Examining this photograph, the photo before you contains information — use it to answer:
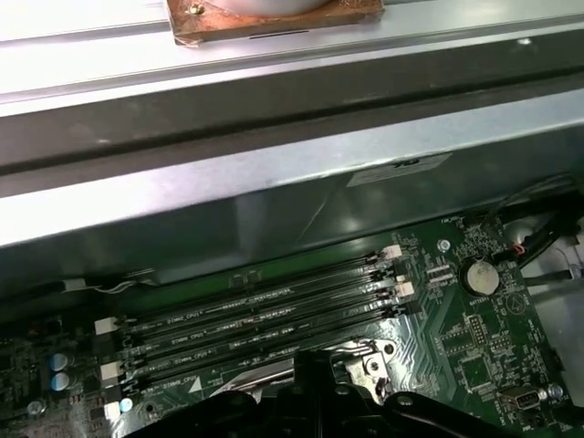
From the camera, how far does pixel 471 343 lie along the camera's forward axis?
206 mm

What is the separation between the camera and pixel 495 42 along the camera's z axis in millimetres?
65

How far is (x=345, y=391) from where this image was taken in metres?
0.115

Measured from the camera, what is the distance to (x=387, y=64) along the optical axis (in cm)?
6.1

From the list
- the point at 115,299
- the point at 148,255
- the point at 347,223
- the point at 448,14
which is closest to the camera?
the point at 148,255

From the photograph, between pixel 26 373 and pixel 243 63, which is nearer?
pixel 26 373

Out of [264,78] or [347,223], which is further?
[347,223]

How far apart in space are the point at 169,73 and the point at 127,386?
0.195m

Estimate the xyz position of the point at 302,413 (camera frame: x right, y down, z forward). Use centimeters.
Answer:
(0.3, 5.2, 9.8)

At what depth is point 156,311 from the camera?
188 mm

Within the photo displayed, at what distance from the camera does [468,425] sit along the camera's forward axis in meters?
0.095

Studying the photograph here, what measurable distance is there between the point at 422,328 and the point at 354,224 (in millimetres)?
80

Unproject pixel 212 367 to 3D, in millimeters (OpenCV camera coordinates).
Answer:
(-41, 74, 186)

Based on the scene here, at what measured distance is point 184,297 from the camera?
19.2 centimetres

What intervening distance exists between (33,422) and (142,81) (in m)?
0.203

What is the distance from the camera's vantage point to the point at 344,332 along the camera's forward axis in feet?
0.645

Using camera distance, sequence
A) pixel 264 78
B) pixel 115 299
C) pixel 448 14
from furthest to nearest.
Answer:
pixel 448 14
pixel 115 299
pixel 264 78

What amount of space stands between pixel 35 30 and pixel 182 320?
0.222 meters

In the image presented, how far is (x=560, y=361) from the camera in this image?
8.10 inches

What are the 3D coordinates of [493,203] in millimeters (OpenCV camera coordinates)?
(127, -13, 225)

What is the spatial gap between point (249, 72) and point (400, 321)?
191 millimetres

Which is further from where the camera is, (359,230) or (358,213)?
(359,230)

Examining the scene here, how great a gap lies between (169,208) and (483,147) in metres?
0.055
